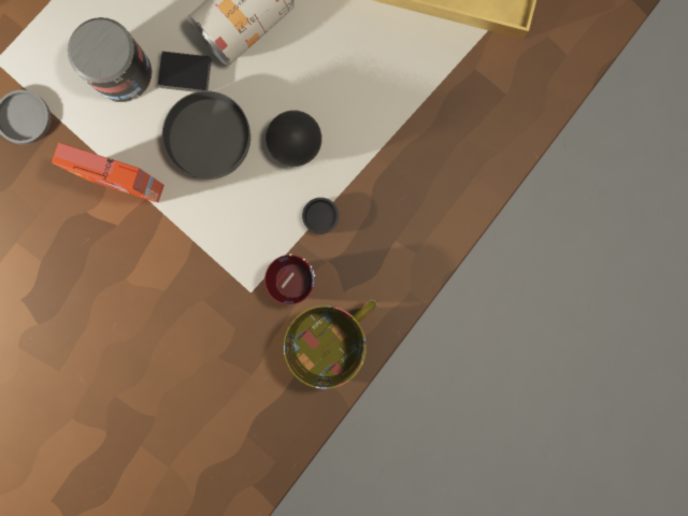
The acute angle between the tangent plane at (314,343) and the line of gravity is 90°.
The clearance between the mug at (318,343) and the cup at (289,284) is 1.2 cm.
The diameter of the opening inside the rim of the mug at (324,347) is 8.8 cm.
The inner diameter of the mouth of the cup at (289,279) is 5.6 cm.
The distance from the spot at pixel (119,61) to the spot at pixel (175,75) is 10.2 cm.
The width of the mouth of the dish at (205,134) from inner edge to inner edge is 10.1 cm.
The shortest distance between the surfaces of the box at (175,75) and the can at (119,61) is 1.2 cm.
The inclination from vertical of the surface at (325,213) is 90°.
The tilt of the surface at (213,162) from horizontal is 0°.
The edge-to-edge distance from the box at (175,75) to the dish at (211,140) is 0.4 cm.
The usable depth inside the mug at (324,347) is 10.2 cm.
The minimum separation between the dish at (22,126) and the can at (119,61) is 6.2 cm.
